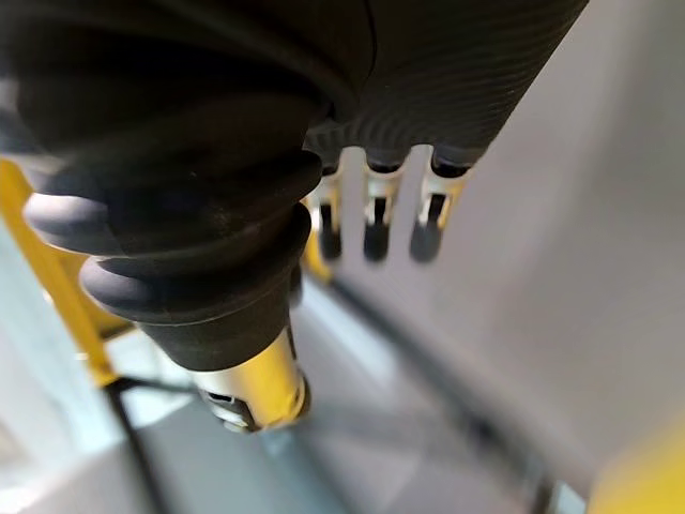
1. Estimate, in the real 3D scene, the distance from the point at (179,19) to the point at (28,150). (in inches) Tell me briefly.
Around 1.1 inches, point to point.
2. whether the point at (330,117) is farther from the viewer than the point at (179,19)
Yes or no?
Yes.
3. what depth is the point at (28,150) at
(in inches) Tell me briefly.
Its depth is about 1.8 inches.
4. The point at (119,156) is how far from the camera? (in inches) Tell me briefly.
Estimated at 1.9 inches.
